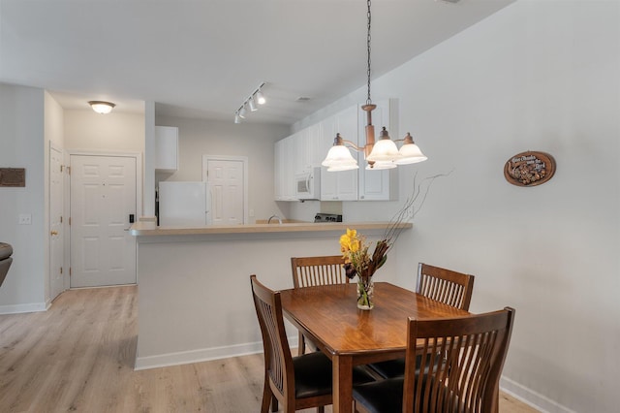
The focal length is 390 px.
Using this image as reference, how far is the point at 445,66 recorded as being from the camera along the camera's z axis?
3154 millimetres

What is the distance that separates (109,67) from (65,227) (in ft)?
9.28

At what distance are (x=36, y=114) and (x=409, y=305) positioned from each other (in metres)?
4.63

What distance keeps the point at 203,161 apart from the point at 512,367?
16.1 feet

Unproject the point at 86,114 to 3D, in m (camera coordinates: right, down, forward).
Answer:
(-3.18, -1.30, 5.52)

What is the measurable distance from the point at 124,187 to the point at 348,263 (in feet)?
16.0

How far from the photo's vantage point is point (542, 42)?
237cm

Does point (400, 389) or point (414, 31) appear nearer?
point (400, 389)

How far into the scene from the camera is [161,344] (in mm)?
2992

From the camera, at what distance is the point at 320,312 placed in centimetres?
191

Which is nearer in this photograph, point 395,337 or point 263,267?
point 395,337

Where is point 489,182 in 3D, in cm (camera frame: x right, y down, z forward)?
(126, -17, 273)

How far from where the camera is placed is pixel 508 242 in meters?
2.60

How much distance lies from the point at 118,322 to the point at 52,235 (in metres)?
1.70

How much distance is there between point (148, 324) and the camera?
296cm

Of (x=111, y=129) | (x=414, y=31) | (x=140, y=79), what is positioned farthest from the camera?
(x=111, y=129)

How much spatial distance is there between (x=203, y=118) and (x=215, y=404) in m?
4.45

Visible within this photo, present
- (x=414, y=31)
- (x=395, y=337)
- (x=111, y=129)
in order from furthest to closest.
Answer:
(x=111, y=129) → (x=414, y=31) → (x=395, y=337)

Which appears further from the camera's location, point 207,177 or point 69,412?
point 207,177

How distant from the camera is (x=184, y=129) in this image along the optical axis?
5918 mm

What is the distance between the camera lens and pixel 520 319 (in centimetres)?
252

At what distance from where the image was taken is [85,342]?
349cm

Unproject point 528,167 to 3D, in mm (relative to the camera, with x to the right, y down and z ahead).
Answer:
(1369, -246, 2432)
